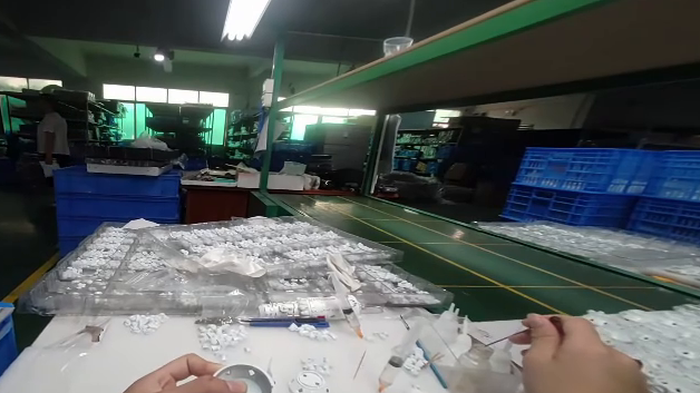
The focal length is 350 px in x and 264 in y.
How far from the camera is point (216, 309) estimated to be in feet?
1.450

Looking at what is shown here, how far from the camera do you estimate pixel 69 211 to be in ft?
5.283

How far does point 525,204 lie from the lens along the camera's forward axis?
6.850 feet

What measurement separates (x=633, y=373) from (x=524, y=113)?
1077.4cm

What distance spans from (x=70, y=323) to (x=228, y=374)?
0.350 metres

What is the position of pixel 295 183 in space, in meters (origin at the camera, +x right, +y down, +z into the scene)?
(-0.317, -0.106, 2.090)

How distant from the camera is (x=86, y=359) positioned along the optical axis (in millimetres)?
290

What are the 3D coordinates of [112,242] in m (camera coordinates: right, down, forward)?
(-0.508, 0.129, 0.647)

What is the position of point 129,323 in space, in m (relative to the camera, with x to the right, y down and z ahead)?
(-0.279, 0.220, 0.378)

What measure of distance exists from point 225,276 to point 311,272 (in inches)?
6.96

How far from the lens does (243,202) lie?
2.017m

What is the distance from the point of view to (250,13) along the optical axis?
1396 mm

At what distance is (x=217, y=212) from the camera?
1.891m

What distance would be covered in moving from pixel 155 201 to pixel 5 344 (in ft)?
5.257

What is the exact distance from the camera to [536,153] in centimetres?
214.5

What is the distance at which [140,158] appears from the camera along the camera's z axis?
5.010ft

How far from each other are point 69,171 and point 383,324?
172.4 cm
